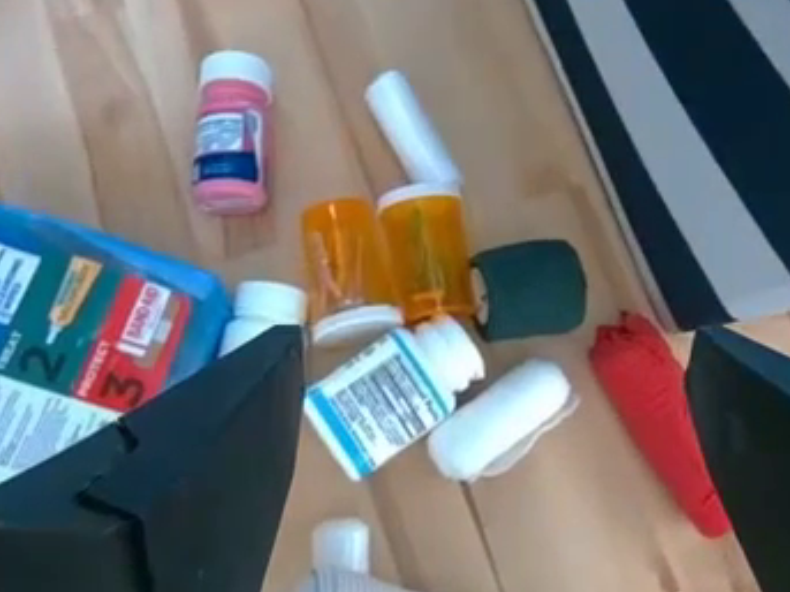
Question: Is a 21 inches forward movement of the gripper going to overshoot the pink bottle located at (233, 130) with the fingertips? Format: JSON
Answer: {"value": true}

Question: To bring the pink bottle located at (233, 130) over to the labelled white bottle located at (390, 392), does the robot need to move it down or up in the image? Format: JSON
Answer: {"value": "down"}

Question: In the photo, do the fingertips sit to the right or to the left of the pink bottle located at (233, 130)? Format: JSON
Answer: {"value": "right"}

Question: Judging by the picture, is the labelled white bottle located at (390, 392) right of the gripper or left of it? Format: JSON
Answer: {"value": "left"}

